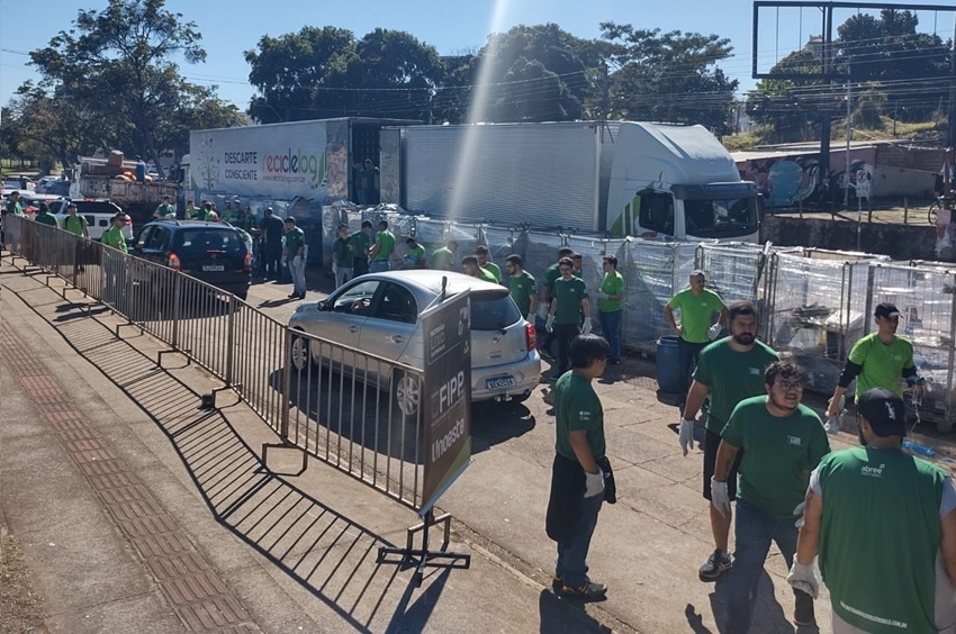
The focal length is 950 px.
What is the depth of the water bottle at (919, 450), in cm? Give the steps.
Edges: (902, 445), (936, 453)
True size ~ 35.1 cm
Apparent size = sqrt((936 - 902)**2 + (453 - 445)**2) = 35 px
Depth = focal length * true size / apparent size = 950 * 35.1 / 35 = 952.7 cm
